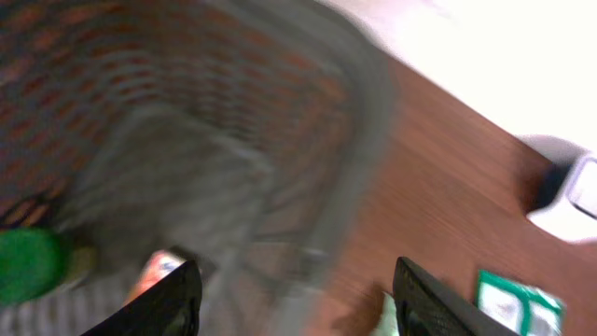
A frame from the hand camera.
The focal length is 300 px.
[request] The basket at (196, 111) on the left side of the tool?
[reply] yes
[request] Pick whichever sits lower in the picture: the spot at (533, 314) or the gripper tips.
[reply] the spot at (533, 314)
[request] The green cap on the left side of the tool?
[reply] yes
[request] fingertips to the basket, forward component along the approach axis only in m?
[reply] approx. 0.332 m
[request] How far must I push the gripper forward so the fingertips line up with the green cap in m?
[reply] approx. 0.143 m
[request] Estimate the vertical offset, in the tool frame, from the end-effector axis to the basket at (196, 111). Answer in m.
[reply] down by 0.039 m
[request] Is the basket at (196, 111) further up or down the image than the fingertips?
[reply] up
